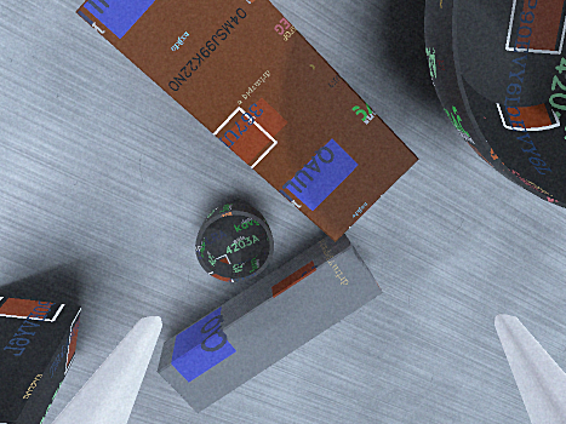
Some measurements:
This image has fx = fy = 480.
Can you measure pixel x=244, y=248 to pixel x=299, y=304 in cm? About 4.0cm
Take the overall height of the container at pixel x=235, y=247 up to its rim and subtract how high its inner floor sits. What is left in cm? About 1.3cm
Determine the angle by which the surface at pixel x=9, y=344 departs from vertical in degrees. About 0°
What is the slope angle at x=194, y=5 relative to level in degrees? About 0°
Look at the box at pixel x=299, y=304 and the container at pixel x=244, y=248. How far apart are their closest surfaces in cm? About 1.0cm
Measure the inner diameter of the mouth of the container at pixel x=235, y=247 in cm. About 3.3cm
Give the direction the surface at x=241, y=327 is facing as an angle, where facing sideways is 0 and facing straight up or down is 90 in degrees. About 89°
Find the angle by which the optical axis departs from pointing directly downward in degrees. About 21°
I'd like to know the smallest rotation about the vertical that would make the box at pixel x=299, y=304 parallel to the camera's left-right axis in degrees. About 33°
